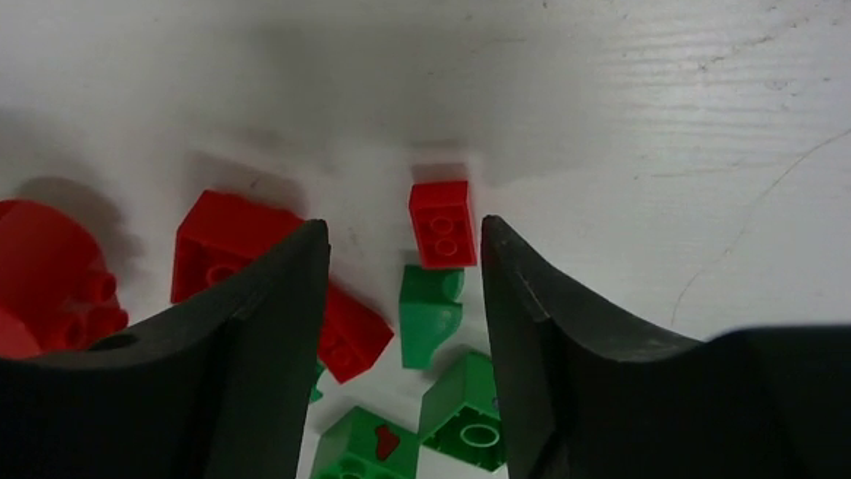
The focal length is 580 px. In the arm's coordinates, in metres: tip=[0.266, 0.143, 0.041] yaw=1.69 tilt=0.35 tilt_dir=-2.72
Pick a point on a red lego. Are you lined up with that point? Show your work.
Red lego: pixel (440, 205)
Going straight down, the gripper lands at: (410, 203)
Gap right in the picture ≈ 0.009 m
Gap up in the picture ≈ 0.001 m
Picture right, in the arm's axes = (cos(yaw), sin(yaw)) = (cos(1.69), sin(1.69)) = (-0.119, 0.993)
Picture up, in the arm's axes = (-sin(yaw), cos(yaw)) = (-0.993, -0.119)
Move = gap right × picture right + gap up × picture up = 0.009 × (-0.119, 0.993) + 0.001 × (-0.993, -0.119) = (-0.002, 0.009) m
Goal = tip + move = (0.266, 0.143) + (-0.002, 0.009) = (0.264, 0.152) m
Length of the move = √((-0.002)² + 0.009²) = 0.009 m
Lined up (within 0.02 m)? 0.009 < 0.02, so yes
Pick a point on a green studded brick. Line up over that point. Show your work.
Green studded brick: pixel (459, 421)
Going straight down, the gripper lands at: (410, 203)
Gap right in the picture ≈ 0.016 m
Gap up in the picture ≈ -0.086 m
Picture right, in the arm's axes = (cos(yaw), sin(yaw)) = (cos(1.69), sin(1.69)) = (-0.119, 0.993)
Picture up, in the arm's axes = (-sin(yaw), cos(yaw)) = (-0.993, -0.119)
Move = gap right × picture right + gap up × picture up = 0.016 × (-0.119, 0.993) + (-0.086) × (-0.993, -0.119) = (0.083, 0.026) m
Goal = tip + move = (0.266, 0.143) + (0.083, 0.026) = (0.349, 0.169) m
Length of the move = √(0.083² + 0.026²) = 0.087 m
Lined up to begin with (within 0.02 m)? 0.087 ≥ 0.02, so no
